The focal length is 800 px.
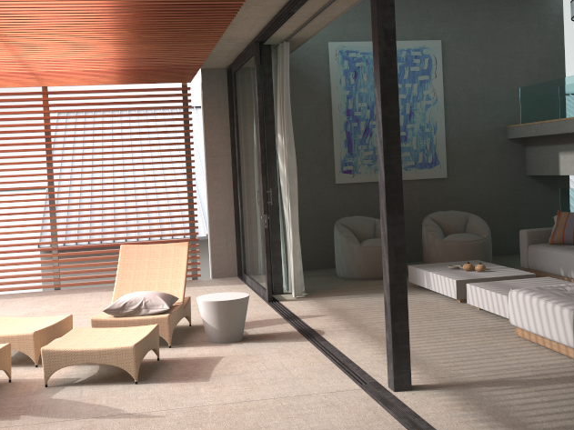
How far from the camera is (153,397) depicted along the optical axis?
18.0ft

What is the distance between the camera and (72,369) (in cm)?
640

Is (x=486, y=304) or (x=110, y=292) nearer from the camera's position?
(x=486, y=304)

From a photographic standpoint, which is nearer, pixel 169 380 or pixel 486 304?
pixel 169 380

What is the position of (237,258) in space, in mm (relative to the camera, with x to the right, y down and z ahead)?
(-700, 621, 11478)

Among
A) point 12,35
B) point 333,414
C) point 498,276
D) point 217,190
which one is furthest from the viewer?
point 217,190

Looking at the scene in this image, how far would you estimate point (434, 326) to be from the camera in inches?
285

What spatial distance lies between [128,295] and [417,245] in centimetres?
586

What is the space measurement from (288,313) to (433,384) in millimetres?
3097

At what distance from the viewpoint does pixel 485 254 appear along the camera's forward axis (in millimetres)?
10569

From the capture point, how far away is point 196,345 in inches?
279

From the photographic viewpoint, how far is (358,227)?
35.6ft

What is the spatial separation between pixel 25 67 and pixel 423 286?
5.12 meters

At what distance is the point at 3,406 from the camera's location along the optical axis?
5.44 m

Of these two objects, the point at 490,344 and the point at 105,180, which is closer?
the point at 490,344

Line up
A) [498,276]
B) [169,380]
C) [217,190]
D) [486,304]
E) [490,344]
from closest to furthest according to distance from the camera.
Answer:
1. [169,380]
2. [490,344]
3. [486,304]
4. [498,276]
5. [217,190]

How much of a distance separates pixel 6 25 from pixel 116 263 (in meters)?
5.15

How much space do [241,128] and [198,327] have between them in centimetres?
339

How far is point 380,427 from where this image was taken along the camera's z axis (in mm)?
4614

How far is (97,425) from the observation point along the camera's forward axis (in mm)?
4917

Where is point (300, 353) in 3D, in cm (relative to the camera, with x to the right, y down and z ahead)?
(11, 113, 657)

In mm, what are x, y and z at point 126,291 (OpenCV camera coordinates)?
(-1541, 735, 7755)

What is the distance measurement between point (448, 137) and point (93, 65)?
5.50 meters
